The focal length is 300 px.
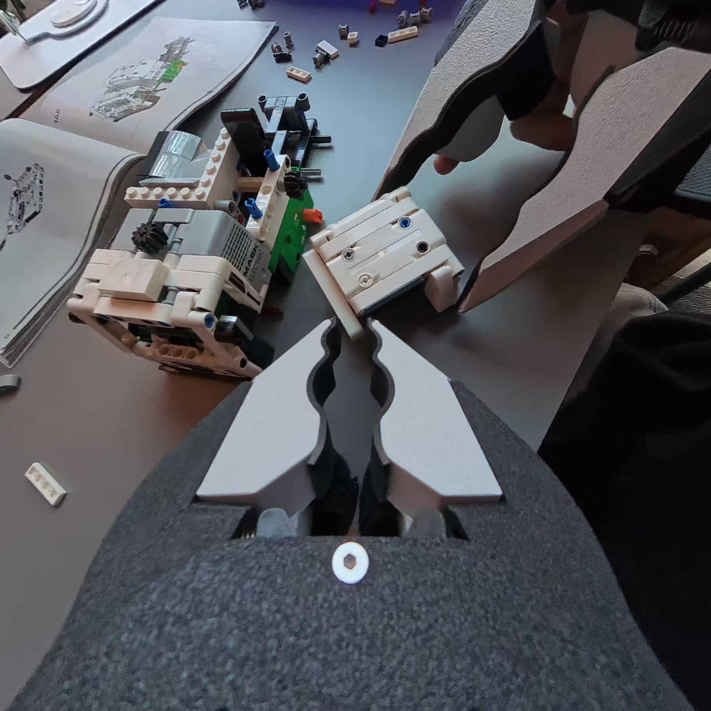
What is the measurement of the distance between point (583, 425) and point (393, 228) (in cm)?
20.0

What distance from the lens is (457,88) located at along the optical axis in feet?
0.427

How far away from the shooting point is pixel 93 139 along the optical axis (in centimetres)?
27.2

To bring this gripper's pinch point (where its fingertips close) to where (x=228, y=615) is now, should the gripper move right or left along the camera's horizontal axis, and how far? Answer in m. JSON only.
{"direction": "left", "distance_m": 0.019}

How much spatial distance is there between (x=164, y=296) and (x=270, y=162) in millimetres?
89

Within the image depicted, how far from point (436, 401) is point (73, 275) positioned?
28.3 cm

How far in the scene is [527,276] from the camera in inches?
6.52

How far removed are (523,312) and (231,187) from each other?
17.0 centimetres

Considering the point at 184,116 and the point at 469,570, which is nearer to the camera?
the point at 469,570

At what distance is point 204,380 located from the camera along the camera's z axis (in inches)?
7.15

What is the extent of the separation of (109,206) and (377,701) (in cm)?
31.2

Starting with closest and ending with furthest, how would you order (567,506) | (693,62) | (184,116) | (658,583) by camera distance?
(567,506) < (693,62) < (658,583) < (184,116)

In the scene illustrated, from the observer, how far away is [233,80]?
0.903 ft

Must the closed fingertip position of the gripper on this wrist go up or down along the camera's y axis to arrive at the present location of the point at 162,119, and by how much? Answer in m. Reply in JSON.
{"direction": "up", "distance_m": 0.185}

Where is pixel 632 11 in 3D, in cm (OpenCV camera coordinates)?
(9.5, -11.8, 10.3)

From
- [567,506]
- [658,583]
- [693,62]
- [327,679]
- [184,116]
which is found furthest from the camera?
[184,116]

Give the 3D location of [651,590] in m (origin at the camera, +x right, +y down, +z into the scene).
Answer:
(0.139, 0.110, 0.140)

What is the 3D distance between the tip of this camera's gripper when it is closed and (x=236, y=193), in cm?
10.0

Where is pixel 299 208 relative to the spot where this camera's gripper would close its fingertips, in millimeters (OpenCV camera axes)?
(-35, -77, 33)

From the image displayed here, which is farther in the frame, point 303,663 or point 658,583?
point 658,583

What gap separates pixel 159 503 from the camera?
0.062 m

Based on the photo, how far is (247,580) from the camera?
0.156ft

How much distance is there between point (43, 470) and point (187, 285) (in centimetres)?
16.3

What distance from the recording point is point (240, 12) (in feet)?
1.038

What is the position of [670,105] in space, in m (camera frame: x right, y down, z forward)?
(0.096, -0.076, 0.091)

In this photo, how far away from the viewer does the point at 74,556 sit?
0.161m
